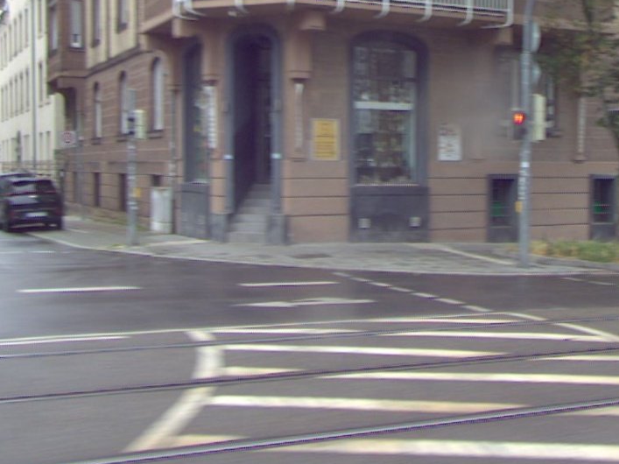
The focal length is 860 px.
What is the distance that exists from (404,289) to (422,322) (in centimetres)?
328

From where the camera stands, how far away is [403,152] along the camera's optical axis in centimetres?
2039

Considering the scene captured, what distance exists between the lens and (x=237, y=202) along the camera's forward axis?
63.5ft

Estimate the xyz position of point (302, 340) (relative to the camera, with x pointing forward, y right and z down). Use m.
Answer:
(7.89, -0.07, 0.95)

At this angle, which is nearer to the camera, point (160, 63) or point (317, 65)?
point (317, 65)

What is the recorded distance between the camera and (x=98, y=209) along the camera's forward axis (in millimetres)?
29873

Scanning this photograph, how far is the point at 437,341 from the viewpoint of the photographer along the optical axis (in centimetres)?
791

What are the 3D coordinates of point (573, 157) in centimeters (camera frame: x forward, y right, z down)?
(2208, 677, -185)

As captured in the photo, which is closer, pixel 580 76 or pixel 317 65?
pixel 317 65

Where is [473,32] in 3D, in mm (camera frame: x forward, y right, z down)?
(20155, 3863, -4506)

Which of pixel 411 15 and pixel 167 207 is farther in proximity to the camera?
pixel 167 207

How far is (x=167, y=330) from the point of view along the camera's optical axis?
27.1 ft

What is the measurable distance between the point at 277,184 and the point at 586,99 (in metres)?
8.95

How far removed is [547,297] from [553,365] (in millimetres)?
4591

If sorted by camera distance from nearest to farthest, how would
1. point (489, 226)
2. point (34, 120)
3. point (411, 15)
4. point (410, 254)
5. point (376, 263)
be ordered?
point (376, 263) → point (410, 254) → point (411, 15) → point (489, 226) → point (34, 120)

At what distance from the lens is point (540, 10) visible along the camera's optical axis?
1747cm

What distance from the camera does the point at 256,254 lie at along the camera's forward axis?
16102 mm

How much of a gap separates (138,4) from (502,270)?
11.5 metres

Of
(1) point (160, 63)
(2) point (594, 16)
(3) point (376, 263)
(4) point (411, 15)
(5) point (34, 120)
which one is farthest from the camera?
(5) point (34, 120)

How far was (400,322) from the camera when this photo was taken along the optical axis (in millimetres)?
9113

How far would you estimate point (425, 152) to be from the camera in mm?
20121

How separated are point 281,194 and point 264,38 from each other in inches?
145

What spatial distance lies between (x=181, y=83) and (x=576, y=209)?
1055 centimetres
